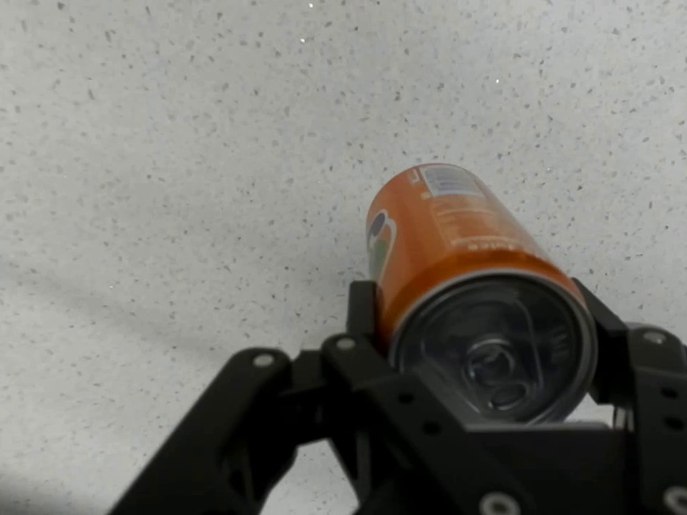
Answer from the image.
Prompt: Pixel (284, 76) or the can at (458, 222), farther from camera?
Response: pixel (284, 76)

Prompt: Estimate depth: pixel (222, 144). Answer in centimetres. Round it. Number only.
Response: 26

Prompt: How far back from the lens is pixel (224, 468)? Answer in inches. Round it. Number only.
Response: 4

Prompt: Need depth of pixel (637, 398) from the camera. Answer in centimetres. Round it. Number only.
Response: 9

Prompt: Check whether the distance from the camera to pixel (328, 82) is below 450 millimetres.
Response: yes

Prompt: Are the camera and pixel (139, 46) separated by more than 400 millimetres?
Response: no

